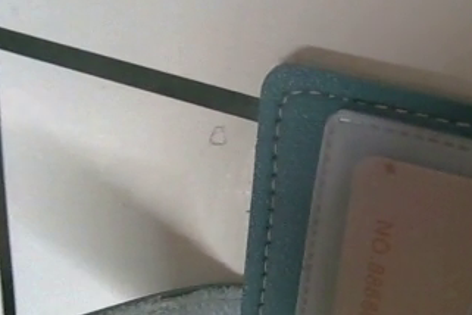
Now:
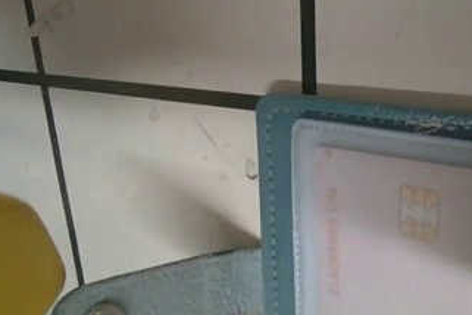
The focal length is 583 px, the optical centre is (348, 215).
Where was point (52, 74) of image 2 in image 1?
[6, 28]
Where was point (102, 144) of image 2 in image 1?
[95, 161]
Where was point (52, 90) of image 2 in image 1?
[2, 54]
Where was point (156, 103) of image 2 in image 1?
[226, 120]
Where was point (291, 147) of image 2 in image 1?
out of view
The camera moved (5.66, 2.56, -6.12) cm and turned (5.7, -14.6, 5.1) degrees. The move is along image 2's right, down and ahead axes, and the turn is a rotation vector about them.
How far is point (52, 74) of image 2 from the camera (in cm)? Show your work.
Match in image 1: (6, 28)
Lens distortion: small
Corrected for the turn = (6, 28) rotated by (-5.7, 14.6, -5.1) degrees = (178, 127)
Parallax in x = 178 - 52 = 126 px
Pixels from centre = 178 - 348 = -170 px
Depth = (focal length * move right - pixels from centre * move ahead) / parallax = (583 * 5.66 - (-170) * (-6.12)) / 126 = (3299.78 - 1040.4) / 126 = 2259.38 / 126 = 17.9 cm
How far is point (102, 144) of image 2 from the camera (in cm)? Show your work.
Match in image 1: (95, 161)
Lens distortion: small
Corrected for the turn = (95, 161) rotated by (-5.7, 14.6, -5.1) degrees = (257, 236)
Parallax in x = 257 - 102 = 155 px
Pixels from centre = 257 - 348 = -91 px
Depth = (focal length * move right - pixels from centre * move ahead) / parallax = (583 * 5.66 - (-91) * (-6.12)) / 155 = (3299.78 - 556.92) / 155 = 2742.86 / 155 = 17.7 cm
